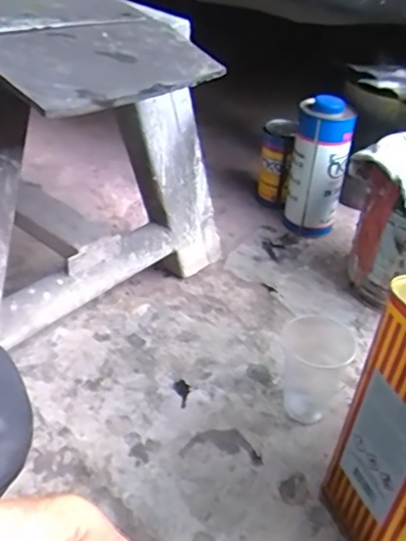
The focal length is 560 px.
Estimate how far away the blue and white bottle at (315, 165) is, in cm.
88.9
